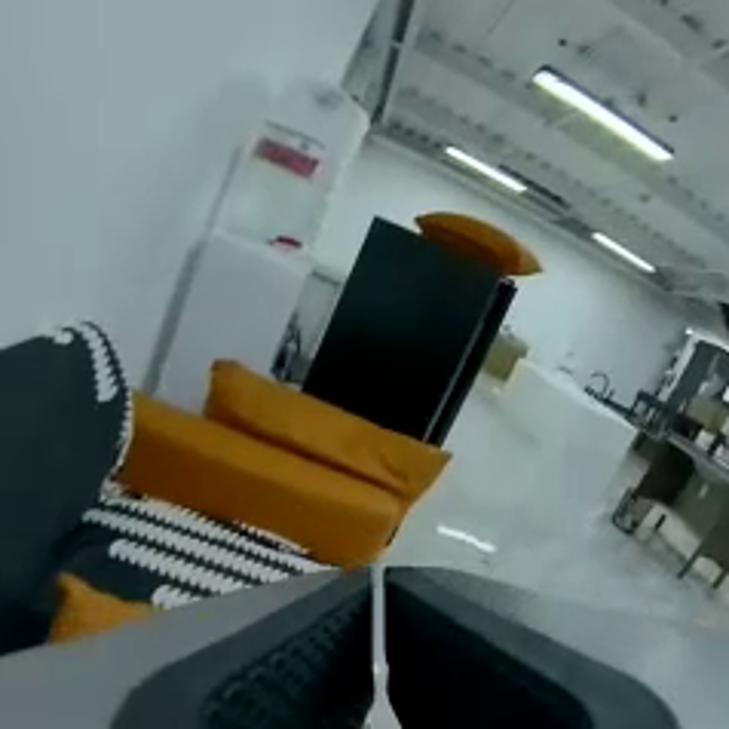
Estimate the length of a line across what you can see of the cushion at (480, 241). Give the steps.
True span ≈ 33.5 cm
Edge pixels: (423, 215), (539, 269)
Apparent span = √((539 - 423)² + (269 - 215)²) = 128 px
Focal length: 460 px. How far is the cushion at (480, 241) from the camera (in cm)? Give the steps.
Depth = focal length · true span / apparent span = 460 · 33.5 / 128 = 120.4 cm
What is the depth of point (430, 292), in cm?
103.9
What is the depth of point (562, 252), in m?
4.59
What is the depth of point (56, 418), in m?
0.48
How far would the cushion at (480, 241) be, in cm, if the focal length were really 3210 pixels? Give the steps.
Depth = focal length · true span / apparent span = 3210 · 33.5 / 128 = 840.1 cm
